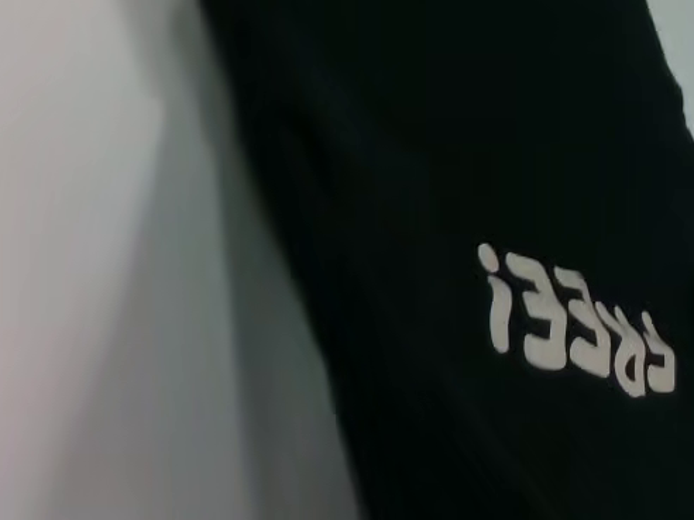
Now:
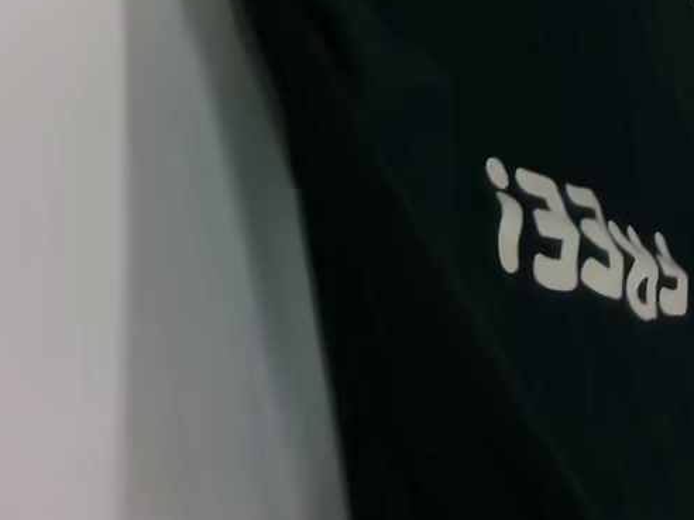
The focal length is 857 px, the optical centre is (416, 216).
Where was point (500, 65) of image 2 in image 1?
[499, 203]
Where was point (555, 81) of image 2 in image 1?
[553, 214]
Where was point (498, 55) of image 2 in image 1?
[498, 194]
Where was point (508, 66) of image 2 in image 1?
[508, 204]
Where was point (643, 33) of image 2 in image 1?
[639, 159]
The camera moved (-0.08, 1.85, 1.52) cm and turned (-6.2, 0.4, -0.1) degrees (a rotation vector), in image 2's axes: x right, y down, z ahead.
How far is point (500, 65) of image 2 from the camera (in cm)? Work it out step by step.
In image 1: (499, 203)
Lens distortion: small
Corrected for the turn = (499, 203) rotated by (6.2, -0.4, 0.1) degrees = (494, 110)
Parallax in y = 110 - 65 = 45 px
Pixels from centre = 110 - 216 = -106 px
Depth = (focal length × move down - pixels from centre × move ahead) / parallax = (857 × 1.85 - (-106) × 1.52) / 45 = (1585.45 - (-161.12)) / 45 = 1746.57 / 45 = 38.8 cm
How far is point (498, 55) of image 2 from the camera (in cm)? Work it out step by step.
In image 1: (498, 194)
Lens distortion: small
Corrected for the turn = (498, 194) rotated by (6.2, -0.4, 0.1) degrees = (493, 101)
Parallax in y = 101 - 55 = 46 px
Pixels from centre = 101 - 216 = -115 px
Depth = (focal length × move down - pixels from centre × move ahead) / parallax = (857 × 1.85 - (-115) × 1.52) / 46 = (1585.45 - (-174.8)) / 46 = 1760.25 / 46 = 38.3 cm
